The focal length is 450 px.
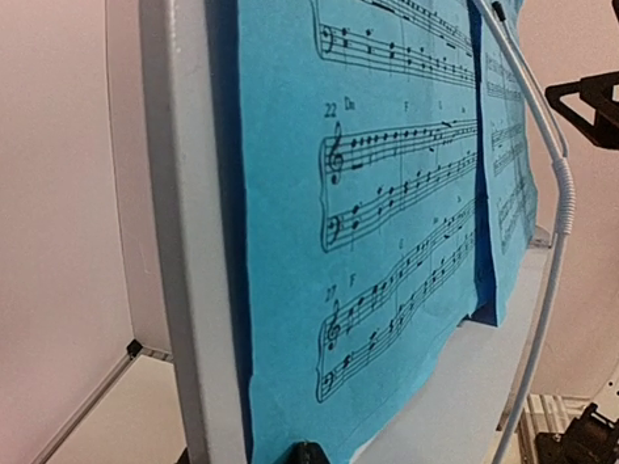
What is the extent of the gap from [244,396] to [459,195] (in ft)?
0.399

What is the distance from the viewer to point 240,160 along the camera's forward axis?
0.203 feet

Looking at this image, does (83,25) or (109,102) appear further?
(109,102)

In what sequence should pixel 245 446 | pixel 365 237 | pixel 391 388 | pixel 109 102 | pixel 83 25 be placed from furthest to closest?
pixel 109 102, pixel 83 25, pixel 391 388, pixel 365 237, pixel 245 446

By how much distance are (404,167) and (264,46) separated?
60mm

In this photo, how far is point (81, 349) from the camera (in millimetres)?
651

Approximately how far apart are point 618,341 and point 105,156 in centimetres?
93.4

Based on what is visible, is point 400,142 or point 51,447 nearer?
point 400,142

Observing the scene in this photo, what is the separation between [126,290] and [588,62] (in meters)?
0.849

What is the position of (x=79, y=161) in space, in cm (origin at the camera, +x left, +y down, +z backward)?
(33.6, -10.5, -58.9)

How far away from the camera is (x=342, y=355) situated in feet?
0.314

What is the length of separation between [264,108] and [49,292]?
620 millimetres

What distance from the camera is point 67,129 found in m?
0.552

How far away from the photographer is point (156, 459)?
1.875 feet

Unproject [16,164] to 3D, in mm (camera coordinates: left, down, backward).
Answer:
(361, -86, -465)

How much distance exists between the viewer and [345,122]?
0.085 metres

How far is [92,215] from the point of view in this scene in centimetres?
64.2

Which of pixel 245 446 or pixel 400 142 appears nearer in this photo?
pixel 245 446

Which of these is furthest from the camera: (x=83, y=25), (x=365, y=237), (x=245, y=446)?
(x=83, y=25)

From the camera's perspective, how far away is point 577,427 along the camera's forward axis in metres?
0.495

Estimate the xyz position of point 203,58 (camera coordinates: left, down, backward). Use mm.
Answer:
(13, -22, -53)

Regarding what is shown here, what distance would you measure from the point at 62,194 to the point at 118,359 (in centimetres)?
36.4

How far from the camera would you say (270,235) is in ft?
0.227
